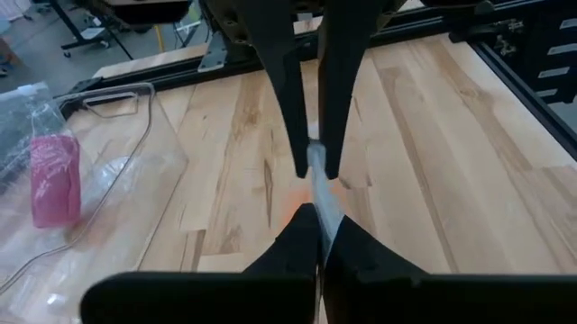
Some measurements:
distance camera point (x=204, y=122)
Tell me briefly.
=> The distance between the lens and point (x=204, y=122) is 46.4 centimeters.
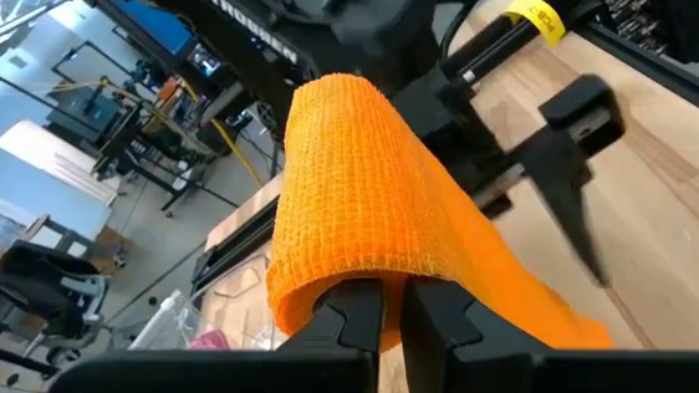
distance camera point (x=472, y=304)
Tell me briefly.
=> The distance between the lens and point (x=472, y=304) is 7.0 centimeters.
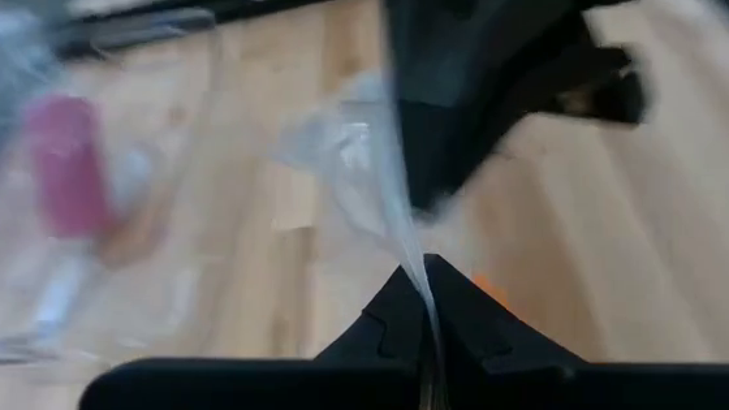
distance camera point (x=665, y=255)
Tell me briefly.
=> The distance between the lens and point (x=665, y=255) is 25.0 centimeters.
